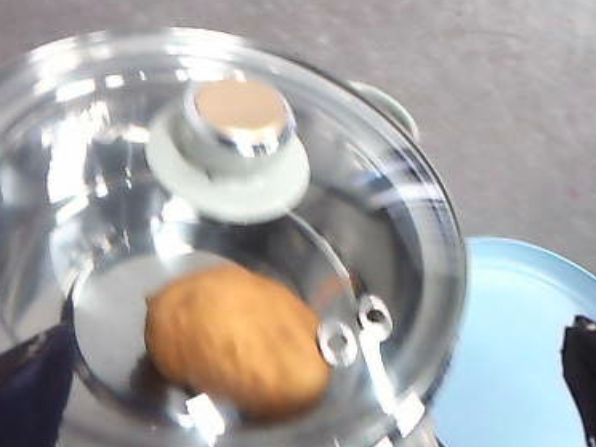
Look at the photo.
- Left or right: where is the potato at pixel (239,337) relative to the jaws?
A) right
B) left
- B
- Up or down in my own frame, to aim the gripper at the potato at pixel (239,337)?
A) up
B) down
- B
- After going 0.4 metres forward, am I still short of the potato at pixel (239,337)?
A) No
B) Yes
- A
